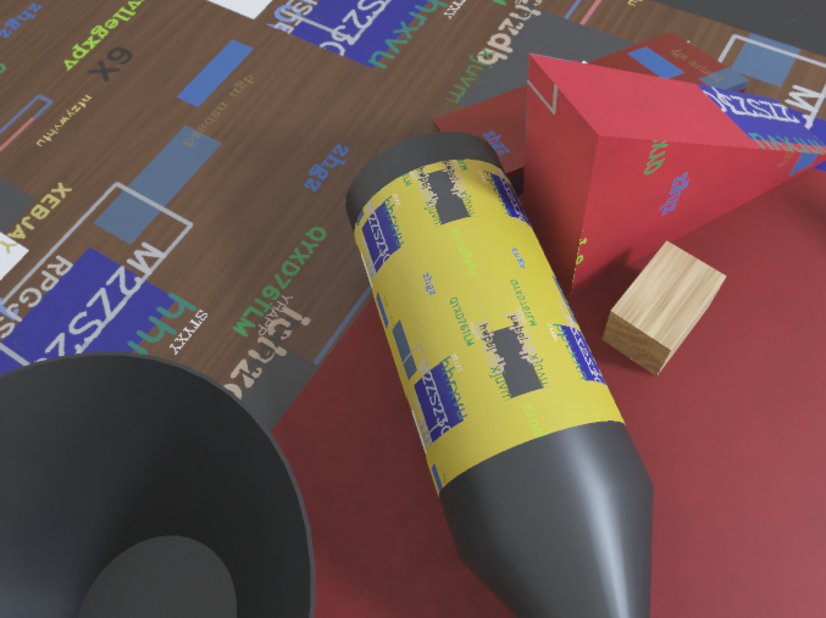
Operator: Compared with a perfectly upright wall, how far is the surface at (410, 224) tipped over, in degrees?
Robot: 67
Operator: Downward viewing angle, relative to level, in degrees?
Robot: 63
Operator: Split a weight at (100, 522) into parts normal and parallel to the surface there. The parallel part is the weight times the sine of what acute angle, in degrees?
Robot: 57
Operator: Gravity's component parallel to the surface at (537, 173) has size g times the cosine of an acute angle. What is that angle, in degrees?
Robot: 0
